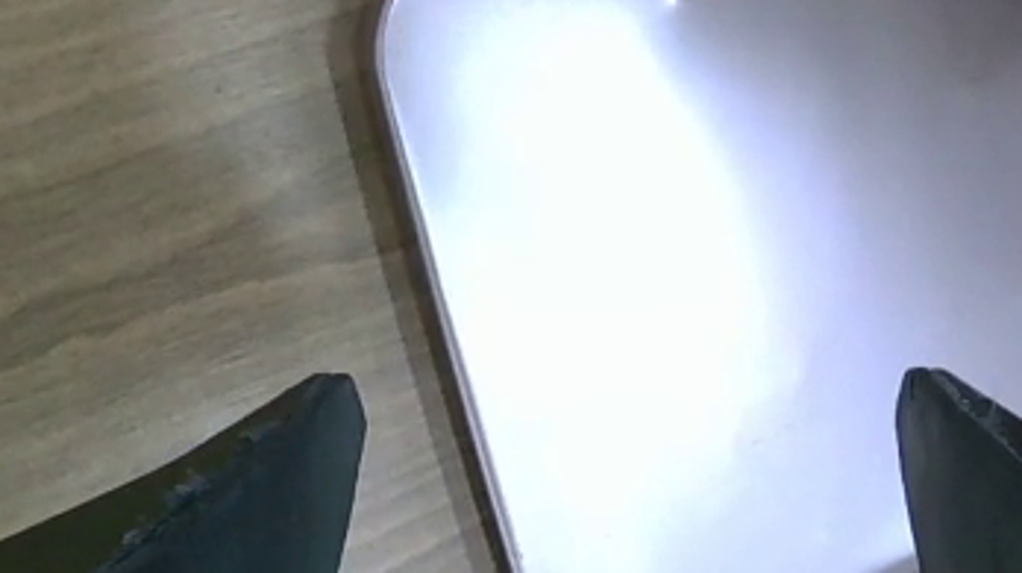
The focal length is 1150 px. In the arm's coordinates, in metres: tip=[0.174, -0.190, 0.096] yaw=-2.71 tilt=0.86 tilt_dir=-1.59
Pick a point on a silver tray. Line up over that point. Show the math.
Silver tray: pixel (756, 139)
Where the gripper would land: (428, 302)
Offset right in the image ≈ 0.077 m
Offset up in the image ≈ 0.031 m
Image right, in the arm's axes = (cos(yaw), sin(yaw)) = (cos(-2.71), sin(-2.71)) = (-0.908, -0.418)
Image up, in the arm's axes = (-sin(yaw), cos(yaw)) = (0.418, -0.908)
Move = offset right * image right + offset up * image up = 0.077 * (-0.908, -0.418) + 0.031 * (0.418, -0.908) = (-0.057, -0.060) m
Goal = tip + move = (0.174, -0.190) + (-0.057, -0.060) = (0.117, -0.250) m
Distance to move = sqrt((-0.057)^2 + (-0.060)^2) = 0.083 m
Lined up before moving (within 0.02 m)? 0.083 >= 0.02, so no
